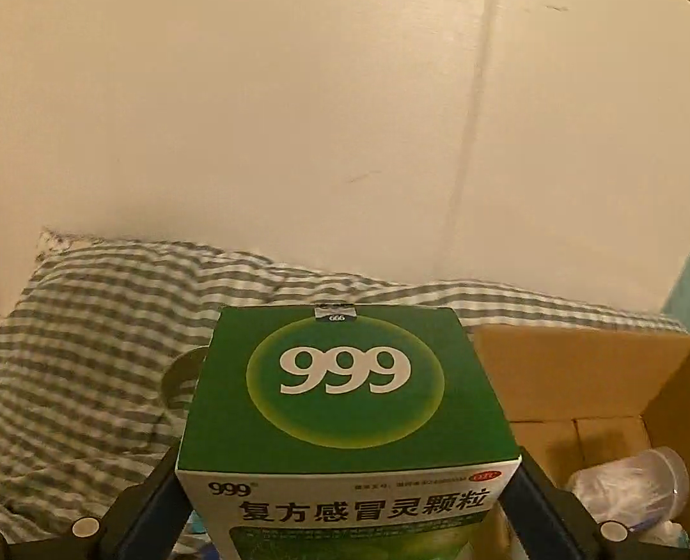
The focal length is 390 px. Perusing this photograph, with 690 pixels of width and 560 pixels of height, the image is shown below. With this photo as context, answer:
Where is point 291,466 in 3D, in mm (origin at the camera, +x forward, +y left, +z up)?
(79, 12, -40)

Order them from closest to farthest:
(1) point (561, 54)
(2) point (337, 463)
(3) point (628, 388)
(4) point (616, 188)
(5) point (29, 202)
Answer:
(2) point (337, 463), (3) point (628, 388), (1) point (561, 54), (4) point (616, 188), (5) point (29, 202)

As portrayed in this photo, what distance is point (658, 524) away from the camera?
16.7cm

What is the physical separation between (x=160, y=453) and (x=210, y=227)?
256 mm

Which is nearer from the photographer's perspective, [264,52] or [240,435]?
[240,435]

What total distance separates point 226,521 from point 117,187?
449mm

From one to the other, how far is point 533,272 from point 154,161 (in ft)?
1.457

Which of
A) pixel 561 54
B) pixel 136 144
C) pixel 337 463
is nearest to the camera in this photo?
pixel 337 463

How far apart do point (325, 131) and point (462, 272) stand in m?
0.210

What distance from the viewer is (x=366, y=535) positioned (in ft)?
0.293

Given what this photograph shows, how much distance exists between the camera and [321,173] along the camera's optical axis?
0.389 metres

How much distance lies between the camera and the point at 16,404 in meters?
0.275

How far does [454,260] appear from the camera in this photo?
420 mm

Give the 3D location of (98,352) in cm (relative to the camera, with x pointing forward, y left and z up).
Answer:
(31.2, 23.1, -6.0)

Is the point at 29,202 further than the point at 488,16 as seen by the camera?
Yes

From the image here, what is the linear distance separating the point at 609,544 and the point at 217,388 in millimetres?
102

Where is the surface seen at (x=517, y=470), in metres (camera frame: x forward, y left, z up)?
(0.084, -0.044, -0.047)

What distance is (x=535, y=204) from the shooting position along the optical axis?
1.225 ft

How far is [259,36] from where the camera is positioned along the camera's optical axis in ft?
1.045

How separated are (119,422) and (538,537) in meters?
0.331

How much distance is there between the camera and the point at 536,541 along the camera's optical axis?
71 millimetres

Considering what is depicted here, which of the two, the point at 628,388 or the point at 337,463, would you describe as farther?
the point at 628,388

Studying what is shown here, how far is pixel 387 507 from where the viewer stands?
0.276 ft
